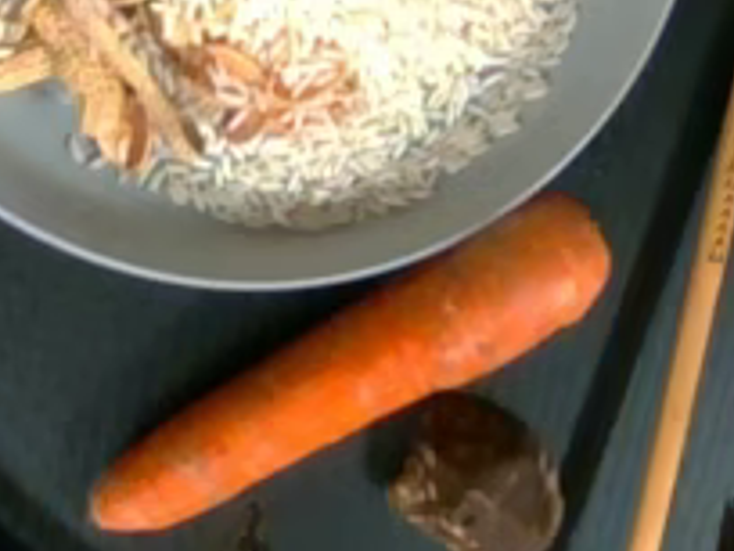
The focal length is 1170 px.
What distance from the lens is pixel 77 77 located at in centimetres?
24.8

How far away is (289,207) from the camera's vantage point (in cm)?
26.9

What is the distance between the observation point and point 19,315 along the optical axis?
0.902ft

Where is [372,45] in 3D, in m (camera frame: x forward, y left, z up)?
(0.253, -0.002, 0.050)

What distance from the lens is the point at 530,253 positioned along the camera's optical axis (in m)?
0.256

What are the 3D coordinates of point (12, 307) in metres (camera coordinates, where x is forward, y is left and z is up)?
(0.274, 0.078, -0.006)

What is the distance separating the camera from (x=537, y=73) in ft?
0.879

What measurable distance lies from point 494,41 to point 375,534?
126mm

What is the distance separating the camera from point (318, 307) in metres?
0.281

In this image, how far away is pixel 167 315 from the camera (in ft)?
0.913

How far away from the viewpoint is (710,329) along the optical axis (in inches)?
11.04

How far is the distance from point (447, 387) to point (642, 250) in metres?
0.063

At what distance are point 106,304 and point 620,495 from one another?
137mm

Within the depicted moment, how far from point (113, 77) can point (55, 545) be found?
114 millimetres

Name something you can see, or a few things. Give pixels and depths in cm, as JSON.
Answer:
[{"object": "carrot", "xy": [365, 365], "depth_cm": 26.3}, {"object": "brown chunk", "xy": [476, 480], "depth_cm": 27.7}, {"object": "wooden chopstick", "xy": [692, 365], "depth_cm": 28.1}]
